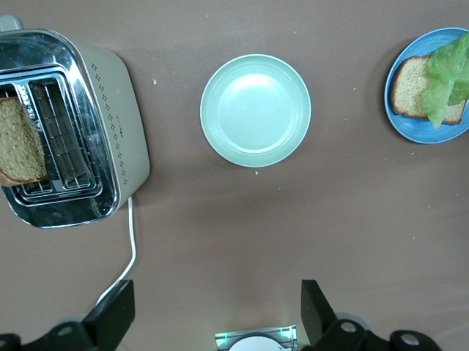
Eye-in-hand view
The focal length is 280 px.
### I need to line up with the mint-green plate located at (x=256, y=102). How far sideways?
a. right 4.6 centimeters b. left 4.6 centimeters
a

### I need to line up with the bread slice located at (x=22, y=151). How far sideways?
a. left 26.1 centimeters b. right 26.1 centimeters
a

### I need to line up with the toaster located at (x=72, y=84). How far sideways?
a. left 18.8 centimeters b. right 18.8 centimeters
a

